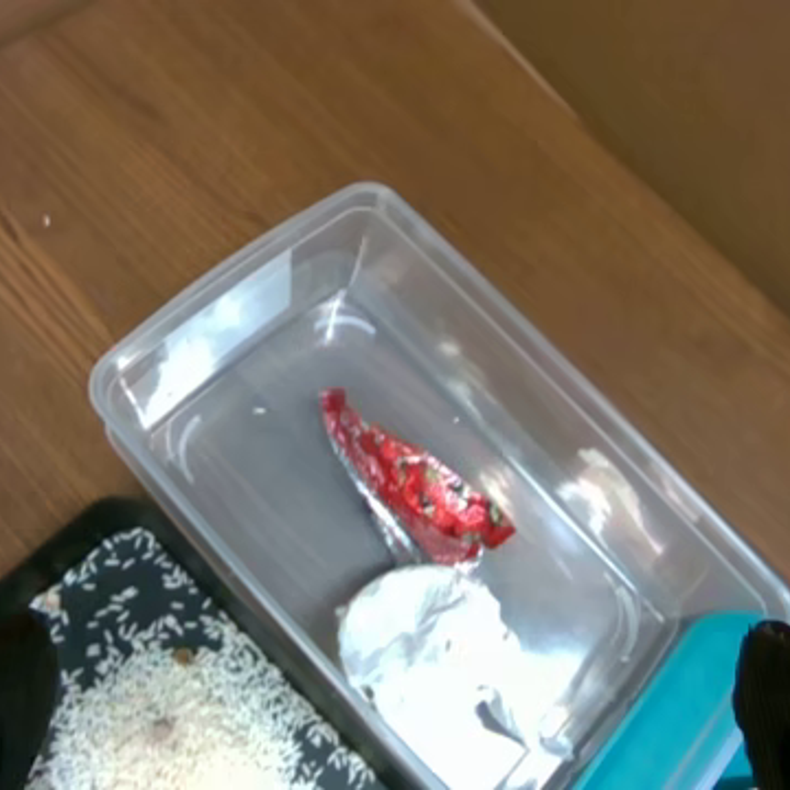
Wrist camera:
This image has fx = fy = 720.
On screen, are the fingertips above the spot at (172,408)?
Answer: no
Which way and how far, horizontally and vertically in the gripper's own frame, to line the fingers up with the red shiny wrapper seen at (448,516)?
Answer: 2.8 cm to the right and 16.5 cm down
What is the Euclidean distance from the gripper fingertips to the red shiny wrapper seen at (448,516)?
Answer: 31.0 cm
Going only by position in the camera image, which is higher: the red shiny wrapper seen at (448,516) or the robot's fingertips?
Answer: the red shiny wrapper seen at (448,516)
